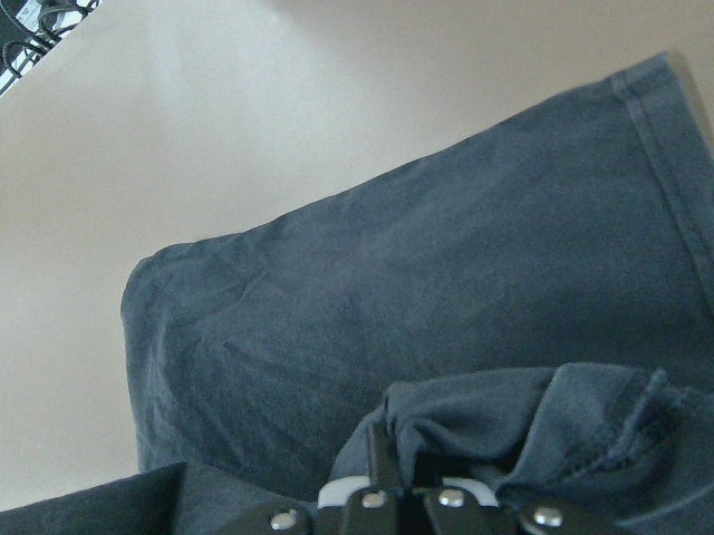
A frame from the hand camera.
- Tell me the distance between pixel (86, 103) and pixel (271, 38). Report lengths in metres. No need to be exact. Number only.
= 0.25
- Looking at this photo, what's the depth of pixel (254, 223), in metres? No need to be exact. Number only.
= 0.36
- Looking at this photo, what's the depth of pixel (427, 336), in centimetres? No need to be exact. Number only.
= 24
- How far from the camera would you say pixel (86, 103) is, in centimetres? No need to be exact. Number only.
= 53
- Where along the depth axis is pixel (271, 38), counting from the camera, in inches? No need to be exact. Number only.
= 16
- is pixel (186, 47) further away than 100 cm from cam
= No.
